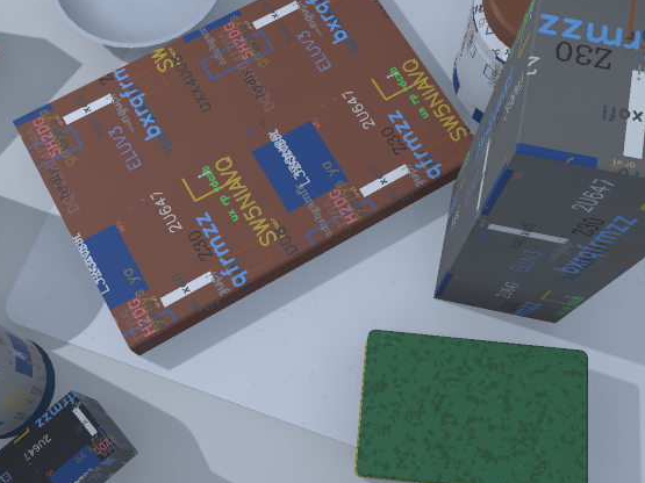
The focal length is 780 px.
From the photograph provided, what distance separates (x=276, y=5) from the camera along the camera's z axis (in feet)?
1.54

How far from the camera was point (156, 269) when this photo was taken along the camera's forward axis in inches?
16.46

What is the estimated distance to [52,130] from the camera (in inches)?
17.46

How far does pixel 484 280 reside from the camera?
1.258 ft

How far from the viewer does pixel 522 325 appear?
43.0cm

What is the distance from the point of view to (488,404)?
38.5cm

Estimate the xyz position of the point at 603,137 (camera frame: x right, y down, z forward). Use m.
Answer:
(0.090, -0.033, 0.250)

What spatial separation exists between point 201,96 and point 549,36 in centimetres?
23.8

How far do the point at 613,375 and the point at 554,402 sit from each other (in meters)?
0.06

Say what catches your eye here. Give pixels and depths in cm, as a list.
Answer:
- sponge (474,415): 38.4 cm
- box (592,146): 24.9 cm
- book (243,151): 43.9 cm

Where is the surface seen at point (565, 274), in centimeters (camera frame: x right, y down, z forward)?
(10.8, 1.5, 35.0)

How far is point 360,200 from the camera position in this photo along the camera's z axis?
1.411 ft

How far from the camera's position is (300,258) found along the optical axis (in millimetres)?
427
